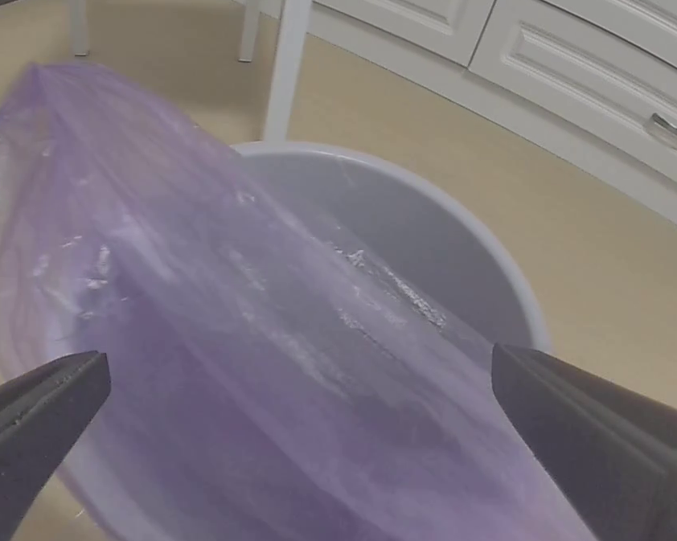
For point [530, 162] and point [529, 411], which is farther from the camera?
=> point [530, 162]
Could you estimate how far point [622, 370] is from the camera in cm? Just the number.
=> 50.5
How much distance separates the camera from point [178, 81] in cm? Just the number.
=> 64.2
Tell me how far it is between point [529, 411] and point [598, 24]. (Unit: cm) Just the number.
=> 74.0
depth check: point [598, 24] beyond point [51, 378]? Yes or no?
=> Yes
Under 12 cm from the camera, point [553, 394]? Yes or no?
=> Yes
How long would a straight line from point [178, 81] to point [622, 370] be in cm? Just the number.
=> 81.1
